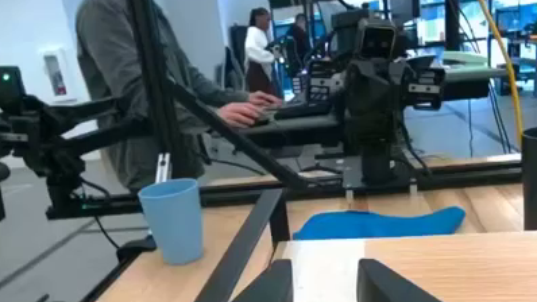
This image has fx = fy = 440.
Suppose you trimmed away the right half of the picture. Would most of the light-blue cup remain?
Yes.
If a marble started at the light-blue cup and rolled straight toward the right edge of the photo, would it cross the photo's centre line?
Yes.
